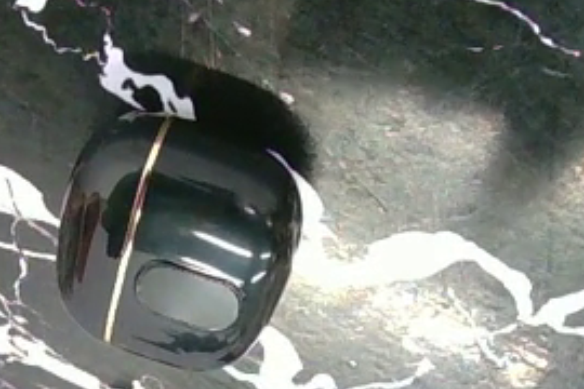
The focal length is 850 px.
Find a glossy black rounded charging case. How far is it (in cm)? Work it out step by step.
Location: (180, 221)
Endpoints: (64, 204), (286, 278)
Apparent size = √((286 − 64)² + (278 − 204)²) = 234 px
Physical size ≈ 4.4 cm
Distance from the camera = focal length × physical size / apparent size = 850 × 4.4 / 234 = 16.0 cm
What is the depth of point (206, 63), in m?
0.153
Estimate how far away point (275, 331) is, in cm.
19.3
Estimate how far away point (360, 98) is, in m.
0.150
